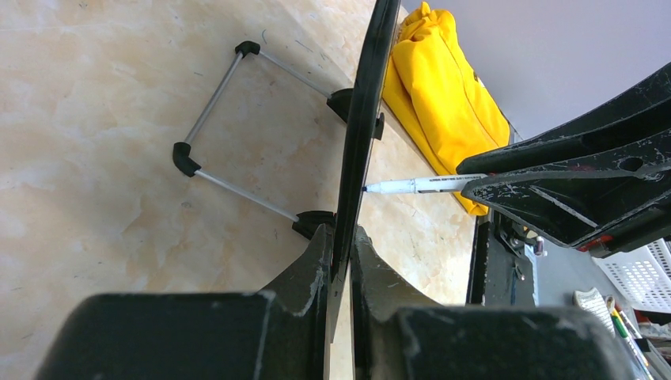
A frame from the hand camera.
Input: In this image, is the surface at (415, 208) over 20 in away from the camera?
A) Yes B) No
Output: B
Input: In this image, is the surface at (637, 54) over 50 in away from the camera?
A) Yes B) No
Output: B
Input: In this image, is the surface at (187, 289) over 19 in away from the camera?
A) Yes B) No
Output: B
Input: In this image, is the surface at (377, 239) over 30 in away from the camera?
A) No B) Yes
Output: A
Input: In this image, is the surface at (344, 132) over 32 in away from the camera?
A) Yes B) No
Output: B
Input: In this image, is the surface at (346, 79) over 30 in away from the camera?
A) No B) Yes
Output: A
